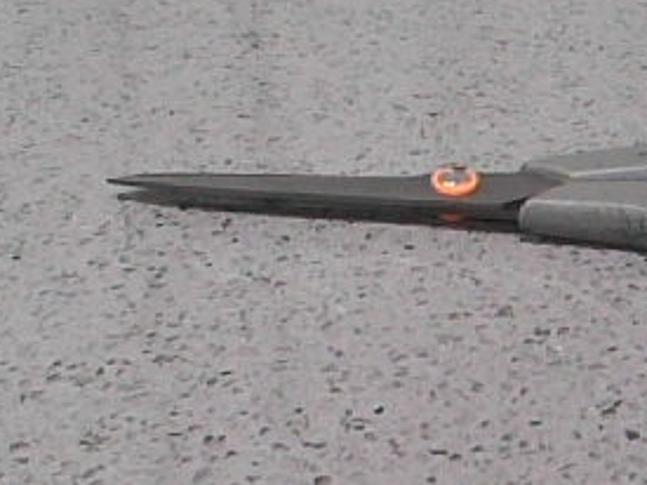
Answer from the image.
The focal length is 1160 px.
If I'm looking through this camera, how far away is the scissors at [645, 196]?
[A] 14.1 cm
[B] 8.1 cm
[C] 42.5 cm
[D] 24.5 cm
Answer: D
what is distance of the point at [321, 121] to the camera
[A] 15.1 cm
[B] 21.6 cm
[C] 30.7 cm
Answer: C
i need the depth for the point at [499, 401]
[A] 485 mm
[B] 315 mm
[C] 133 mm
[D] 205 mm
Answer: D
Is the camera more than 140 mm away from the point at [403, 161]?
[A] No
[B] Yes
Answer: B
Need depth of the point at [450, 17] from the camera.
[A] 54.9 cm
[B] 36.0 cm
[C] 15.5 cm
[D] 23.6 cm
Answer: B
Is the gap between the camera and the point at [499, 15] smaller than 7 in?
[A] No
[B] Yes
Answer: A
